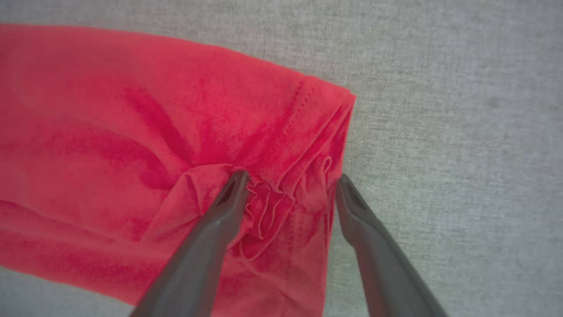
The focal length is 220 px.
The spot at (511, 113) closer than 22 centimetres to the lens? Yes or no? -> yes
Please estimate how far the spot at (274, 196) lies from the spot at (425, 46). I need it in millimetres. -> 90 millimetres
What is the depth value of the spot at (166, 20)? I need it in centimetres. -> 9.5 centimetres
